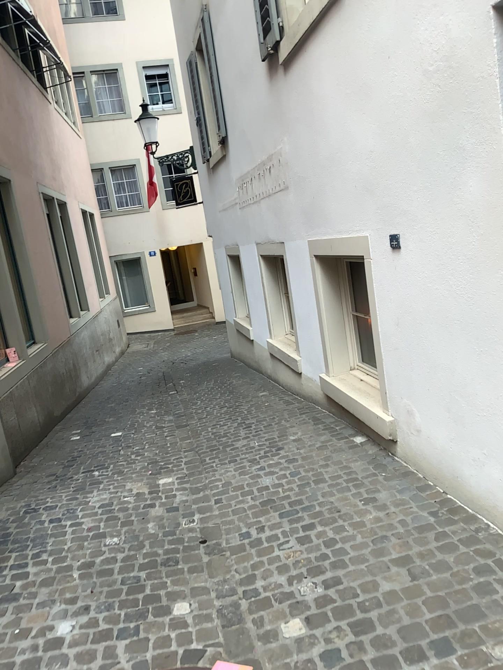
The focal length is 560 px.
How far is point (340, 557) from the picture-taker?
2.61 m

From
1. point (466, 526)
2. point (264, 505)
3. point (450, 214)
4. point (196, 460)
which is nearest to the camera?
point (450, 214)

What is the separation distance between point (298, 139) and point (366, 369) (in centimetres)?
184

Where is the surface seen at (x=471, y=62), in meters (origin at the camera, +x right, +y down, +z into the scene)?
(0.84, -1.00, 2.12)

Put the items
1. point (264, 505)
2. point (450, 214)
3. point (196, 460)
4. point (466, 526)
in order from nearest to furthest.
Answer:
point (450, 214), point (466, 526), point (264, 505), point (196, 460)

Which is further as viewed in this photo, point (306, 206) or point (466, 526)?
point (306, 206)

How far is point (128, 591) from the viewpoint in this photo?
2635mm

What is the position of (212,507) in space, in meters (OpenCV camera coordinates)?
(-0.23, 1.09, 3.40)

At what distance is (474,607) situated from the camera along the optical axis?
212 centimetres

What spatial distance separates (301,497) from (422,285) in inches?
56.0

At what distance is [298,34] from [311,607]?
350 centimetres

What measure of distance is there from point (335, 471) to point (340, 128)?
2150mm

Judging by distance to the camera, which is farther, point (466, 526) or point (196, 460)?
point (196, 460)

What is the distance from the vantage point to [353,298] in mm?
4430

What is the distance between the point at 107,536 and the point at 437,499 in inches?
72.4

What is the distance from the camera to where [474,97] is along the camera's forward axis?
2141mm

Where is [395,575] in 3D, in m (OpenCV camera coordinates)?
(0.62, 1.06, 2.39)

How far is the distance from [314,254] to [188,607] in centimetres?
309

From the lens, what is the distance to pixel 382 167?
3010 millimetres

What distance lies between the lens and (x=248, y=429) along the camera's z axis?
4.97 meters

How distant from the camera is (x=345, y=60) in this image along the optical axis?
10.4 feet

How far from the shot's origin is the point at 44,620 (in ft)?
8.10

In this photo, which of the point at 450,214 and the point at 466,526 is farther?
the point at 466,526
